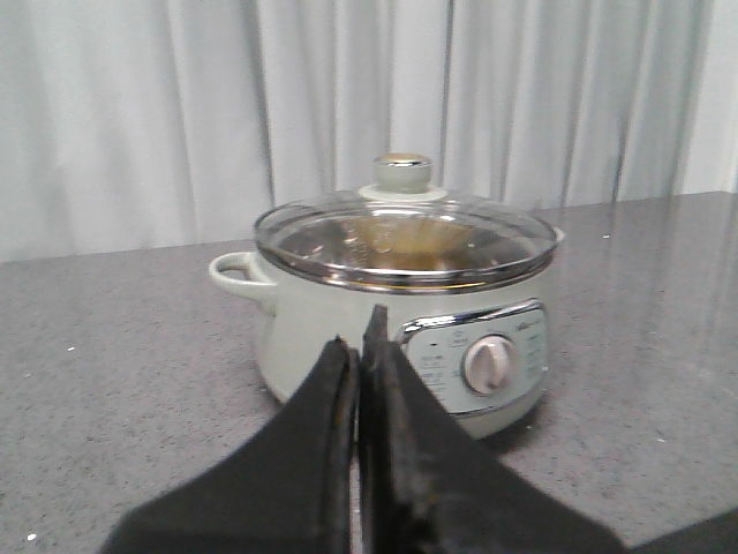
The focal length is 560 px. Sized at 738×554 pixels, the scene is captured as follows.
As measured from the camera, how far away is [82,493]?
373 millimetres

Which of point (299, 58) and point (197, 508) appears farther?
point (299, 58)

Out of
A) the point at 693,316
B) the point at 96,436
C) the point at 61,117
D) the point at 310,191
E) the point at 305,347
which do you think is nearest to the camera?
the point at 305,347

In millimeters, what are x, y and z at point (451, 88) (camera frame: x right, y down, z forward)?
(129, -257, 895)

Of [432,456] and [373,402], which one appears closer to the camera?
[432,456]

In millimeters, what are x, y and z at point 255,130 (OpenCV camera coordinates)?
(-163, -172, 808)

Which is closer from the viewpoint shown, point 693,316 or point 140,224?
point 693,316

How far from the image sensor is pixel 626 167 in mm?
1077

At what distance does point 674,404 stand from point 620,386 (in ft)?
0.137

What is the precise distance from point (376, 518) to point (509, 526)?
3.8 cm

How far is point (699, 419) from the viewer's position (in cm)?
45.2

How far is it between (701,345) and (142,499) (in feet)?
1.701

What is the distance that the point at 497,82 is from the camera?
918 millimetres

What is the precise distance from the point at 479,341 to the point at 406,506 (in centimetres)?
29.9

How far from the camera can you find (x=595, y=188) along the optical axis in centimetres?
106.9

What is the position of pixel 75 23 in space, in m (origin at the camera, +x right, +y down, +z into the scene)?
(-0.356, -0.275, 0.689)

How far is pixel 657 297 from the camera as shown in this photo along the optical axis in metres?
0.675

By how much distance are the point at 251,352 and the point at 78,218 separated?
1.278ft

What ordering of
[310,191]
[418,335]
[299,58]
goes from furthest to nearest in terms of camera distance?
[310,191], [299,58], [418,335]

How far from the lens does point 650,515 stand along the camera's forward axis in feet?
1.182

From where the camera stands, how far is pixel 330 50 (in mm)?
806

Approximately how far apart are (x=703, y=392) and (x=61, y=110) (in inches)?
30.39

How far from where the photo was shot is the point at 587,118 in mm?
1003
